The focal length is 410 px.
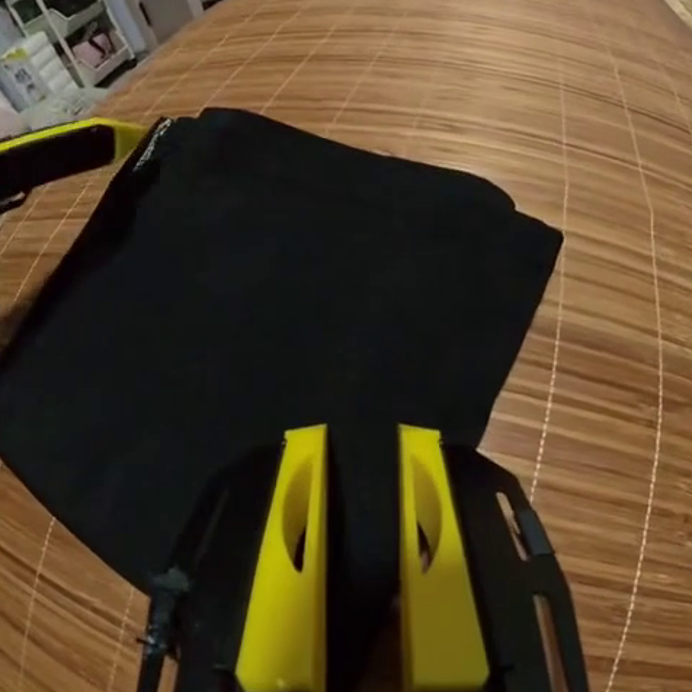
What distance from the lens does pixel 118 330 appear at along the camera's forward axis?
26.4 cm

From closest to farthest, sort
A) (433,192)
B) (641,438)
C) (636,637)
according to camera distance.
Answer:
(636,637)
(641,438)
(433,192)

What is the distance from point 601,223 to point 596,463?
183 millimetres

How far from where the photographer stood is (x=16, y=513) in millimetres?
223

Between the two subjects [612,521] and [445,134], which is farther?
[445,134]

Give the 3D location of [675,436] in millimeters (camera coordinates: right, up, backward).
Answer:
(196, -42, -190)

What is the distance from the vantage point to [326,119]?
1.188ft

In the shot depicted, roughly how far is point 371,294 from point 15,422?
0.278 m

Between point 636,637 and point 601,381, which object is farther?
point 601,381

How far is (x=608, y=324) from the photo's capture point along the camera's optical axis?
22.9 centimetres

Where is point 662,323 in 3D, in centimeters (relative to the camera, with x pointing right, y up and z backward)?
(20.8, 2.7, -22.5)

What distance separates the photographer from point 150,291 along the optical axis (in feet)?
0.897

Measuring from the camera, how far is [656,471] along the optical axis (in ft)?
0.600

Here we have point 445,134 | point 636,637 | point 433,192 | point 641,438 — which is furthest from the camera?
point 445,134

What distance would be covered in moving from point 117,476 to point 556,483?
255mm

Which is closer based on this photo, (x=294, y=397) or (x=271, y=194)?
(x=294, y=397)

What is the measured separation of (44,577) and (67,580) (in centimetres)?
2.4

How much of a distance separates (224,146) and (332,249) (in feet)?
0.511

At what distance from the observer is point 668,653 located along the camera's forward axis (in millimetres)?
134

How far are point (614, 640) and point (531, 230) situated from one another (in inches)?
10.14

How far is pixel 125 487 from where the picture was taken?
0.700ft

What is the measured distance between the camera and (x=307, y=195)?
0.293 meters

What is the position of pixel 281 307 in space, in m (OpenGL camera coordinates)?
(-0.039, 0.024, -0.251)
